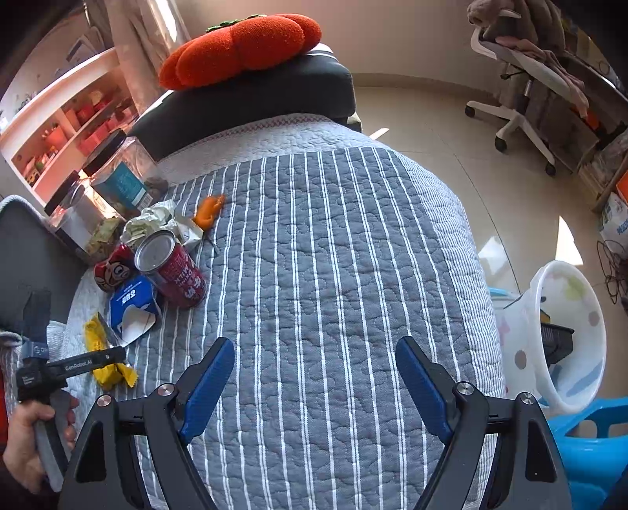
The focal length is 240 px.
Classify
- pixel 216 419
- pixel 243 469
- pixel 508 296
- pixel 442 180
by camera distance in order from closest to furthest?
pixel 243 469 < pixel 216 419 < pixel 508 296 < pixel 442 180

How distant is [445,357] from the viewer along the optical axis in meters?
0.201

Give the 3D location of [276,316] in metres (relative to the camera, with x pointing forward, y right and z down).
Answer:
(0.241, -0.039, 0.042)

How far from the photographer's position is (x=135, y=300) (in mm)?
244

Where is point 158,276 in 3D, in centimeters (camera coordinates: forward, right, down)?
(19.4, -14.8, 0.1)

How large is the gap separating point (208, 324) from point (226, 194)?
19.5 centimetres

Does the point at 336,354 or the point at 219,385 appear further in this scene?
the point at 336,354

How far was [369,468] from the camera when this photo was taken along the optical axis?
0.163 metres

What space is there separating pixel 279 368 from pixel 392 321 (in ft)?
0.387

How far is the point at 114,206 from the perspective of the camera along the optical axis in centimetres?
30.4

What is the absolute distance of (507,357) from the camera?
0.201m

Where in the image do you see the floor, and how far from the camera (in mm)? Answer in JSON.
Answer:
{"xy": [491, 251], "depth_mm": 540}

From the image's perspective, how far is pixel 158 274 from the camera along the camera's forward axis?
0.632ft

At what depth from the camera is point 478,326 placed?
0.206 metres

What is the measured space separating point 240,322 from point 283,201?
167 mm

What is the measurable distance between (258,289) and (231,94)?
1.344 feet

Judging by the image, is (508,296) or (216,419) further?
(508,296)

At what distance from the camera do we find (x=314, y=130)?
0.377m
